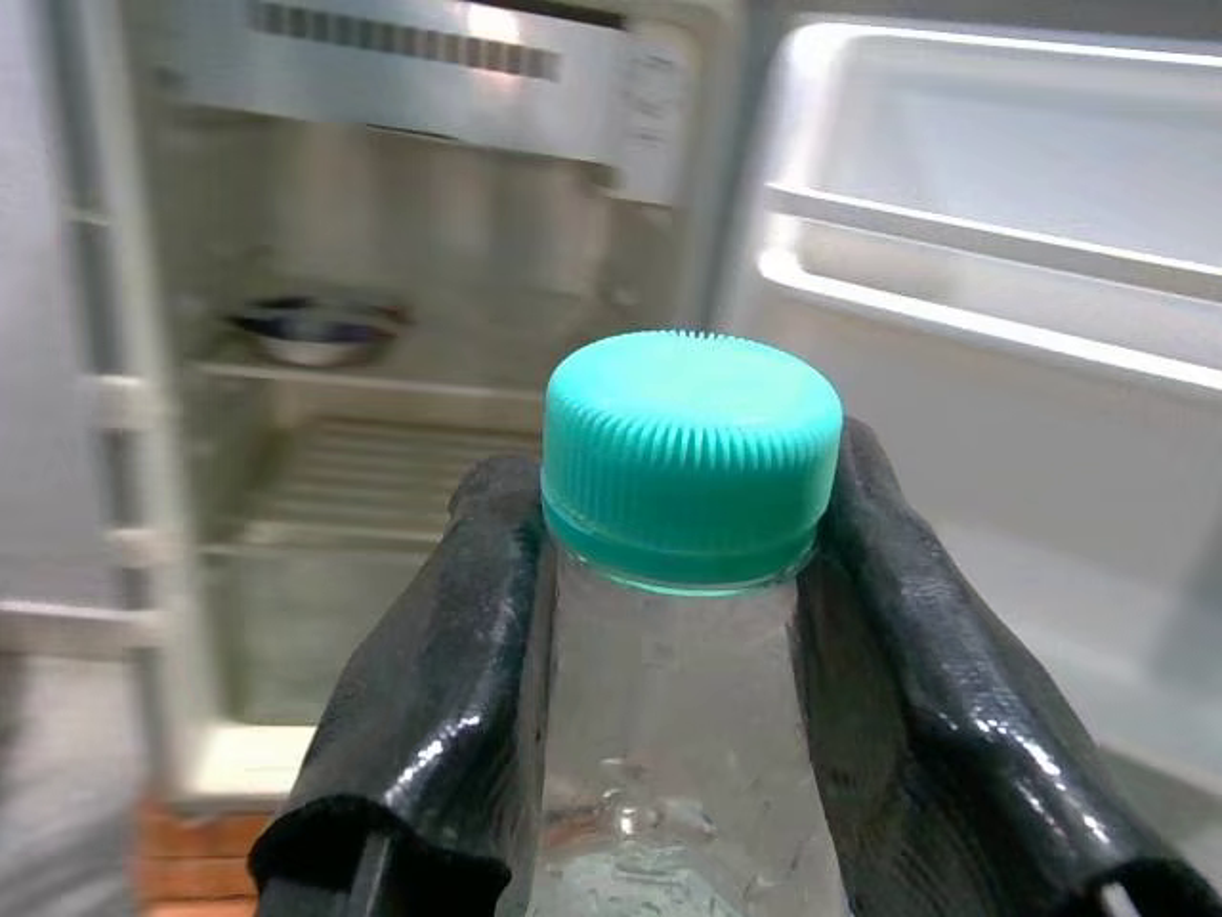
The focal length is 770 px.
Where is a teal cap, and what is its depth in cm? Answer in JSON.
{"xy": [690, 444], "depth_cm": 6.6}
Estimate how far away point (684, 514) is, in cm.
6.7
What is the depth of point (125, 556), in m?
0.59
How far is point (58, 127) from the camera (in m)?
0.47
